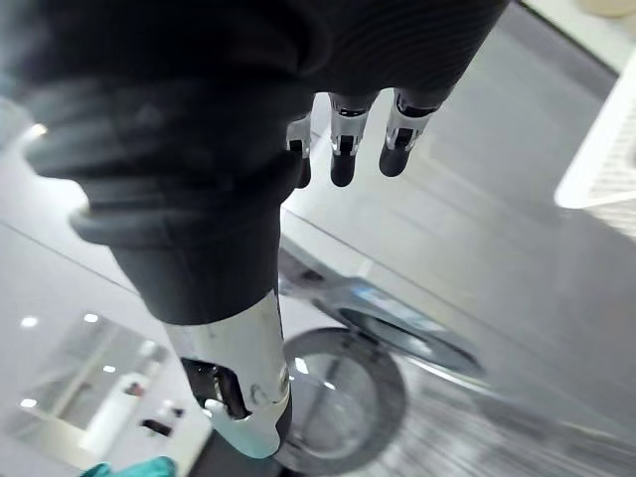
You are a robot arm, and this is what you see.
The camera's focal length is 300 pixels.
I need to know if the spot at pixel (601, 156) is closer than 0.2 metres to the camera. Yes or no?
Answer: no
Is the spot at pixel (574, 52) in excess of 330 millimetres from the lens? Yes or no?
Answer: yes
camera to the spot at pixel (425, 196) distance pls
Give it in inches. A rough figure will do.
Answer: 16 inches
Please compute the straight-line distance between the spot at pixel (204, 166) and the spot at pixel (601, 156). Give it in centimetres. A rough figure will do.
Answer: 37 centimetres
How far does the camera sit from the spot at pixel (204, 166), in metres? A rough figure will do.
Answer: 0.05 metres
